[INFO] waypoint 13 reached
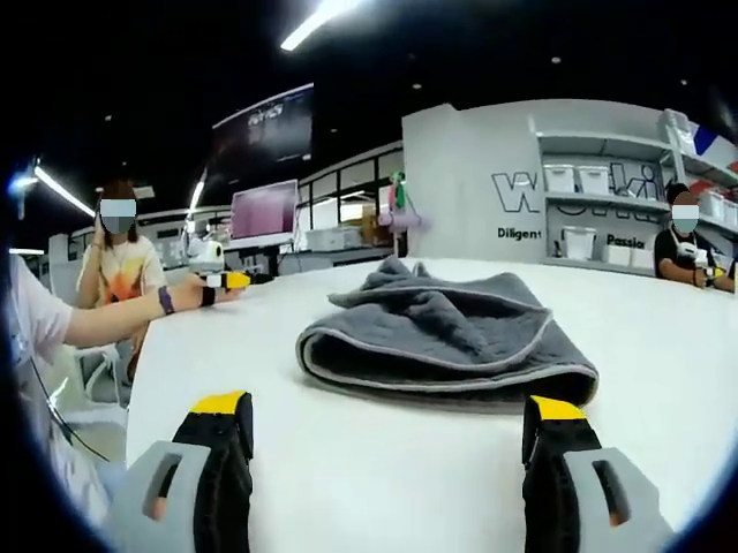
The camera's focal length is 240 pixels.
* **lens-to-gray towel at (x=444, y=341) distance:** 20.2cm
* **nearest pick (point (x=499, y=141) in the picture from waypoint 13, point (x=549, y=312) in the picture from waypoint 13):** point (x=549, y=312) in the picture from waypoint 13
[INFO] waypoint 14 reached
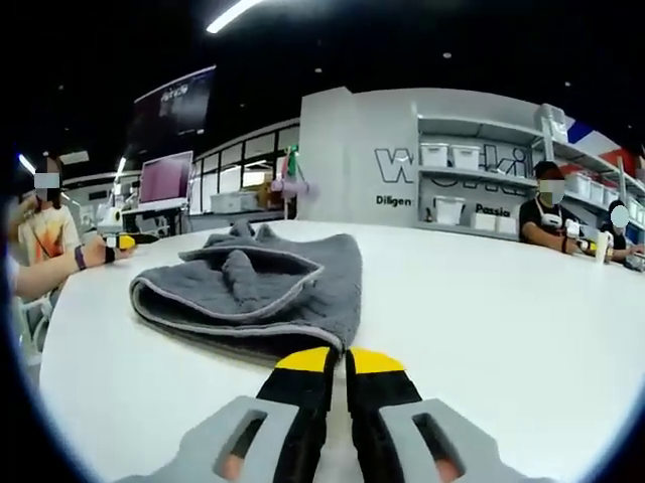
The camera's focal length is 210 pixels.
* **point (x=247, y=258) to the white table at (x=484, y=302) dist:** 29.3cm
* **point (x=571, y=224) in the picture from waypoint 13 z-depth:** 194.6cm
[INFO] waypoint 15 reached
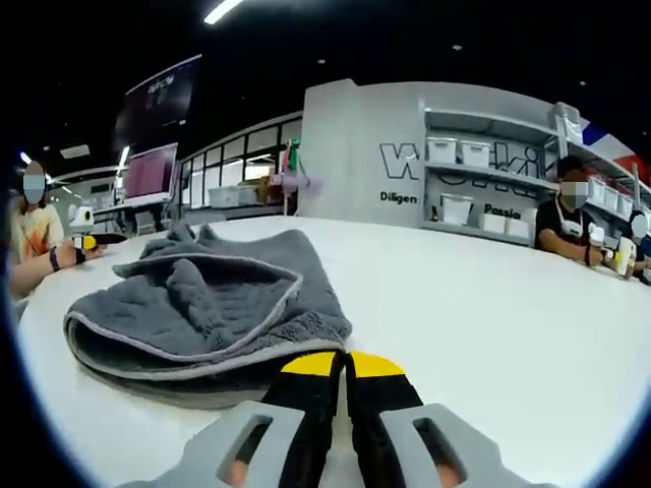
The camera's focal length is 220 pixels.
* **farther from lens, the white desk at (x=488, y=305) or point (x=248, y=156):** point (x=248, y=156)
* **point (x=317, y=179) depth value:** 274.5cm
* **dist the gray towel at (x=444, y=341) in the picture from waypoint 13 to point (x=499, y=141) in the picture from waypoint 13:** 300.8cm
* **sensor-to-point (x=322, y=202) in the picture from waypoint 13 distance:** 521.6cm
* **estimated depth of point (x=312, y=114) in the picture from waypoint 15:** 256.0cm
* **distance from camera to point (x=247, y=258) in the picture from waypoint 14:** 23.1cm
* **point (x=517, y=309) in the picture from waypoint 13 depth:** 21.8cm
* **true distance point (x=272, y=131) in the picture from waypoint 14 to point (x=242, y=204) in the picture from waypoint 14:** 240.2cm
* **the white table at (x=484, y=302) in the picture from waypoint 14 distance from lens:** 21.4cm
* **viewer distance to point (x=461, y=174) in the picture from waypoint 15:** 193.3cm
